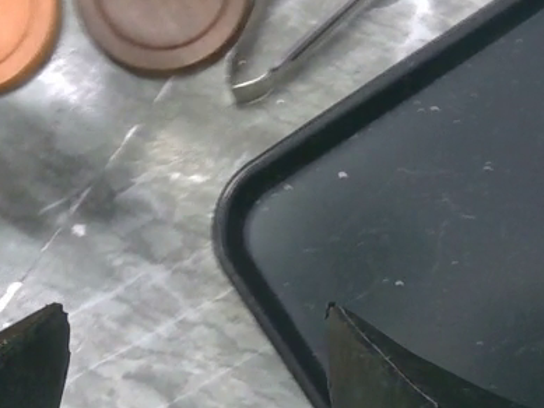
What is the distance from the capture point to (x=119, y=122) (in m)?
0.279

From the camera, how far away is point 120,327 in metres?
0.269

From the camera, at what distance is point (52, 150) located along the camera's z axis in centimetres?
27.5

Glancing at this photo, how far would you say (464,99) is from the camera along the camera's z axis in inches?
11.51

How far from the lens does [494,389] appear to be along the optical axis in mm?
279

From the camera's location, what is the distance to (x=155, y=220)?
0.276 metres

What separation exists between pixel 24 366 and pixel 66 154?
184 millimetres

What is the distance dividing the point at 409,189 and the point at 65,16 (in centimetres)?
19.7

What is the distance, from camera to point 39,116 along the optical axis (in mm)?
277

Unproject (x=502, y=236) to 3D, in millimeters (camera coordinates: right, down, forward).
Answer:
(115, 17, 287)

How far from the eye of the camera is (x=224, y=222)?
0.838 feet

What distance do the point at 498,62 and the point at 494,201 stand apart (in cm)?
7.1

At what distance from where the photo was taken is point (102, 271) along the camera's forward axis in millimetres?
271

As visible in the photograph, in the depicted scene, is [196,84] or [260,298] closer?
[260,298]

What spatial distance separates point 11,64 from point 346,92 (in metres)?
0.169

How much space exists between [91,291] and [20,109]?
0.101 m

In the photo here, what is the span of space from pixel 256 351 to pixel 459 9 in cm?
20.2

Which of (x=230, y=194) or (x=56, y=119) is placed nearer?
(x=230, y=194)

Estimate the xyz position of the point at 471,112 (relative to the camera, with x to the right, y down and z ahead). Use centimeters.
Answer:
(9.9, -4.5, 29.2)

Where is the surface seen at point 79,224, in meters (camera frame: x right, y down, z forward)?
(-0.098, 0.010, 0.273)

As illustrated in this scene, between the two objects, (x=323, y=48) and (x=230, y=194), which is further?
(x=323, y=48)
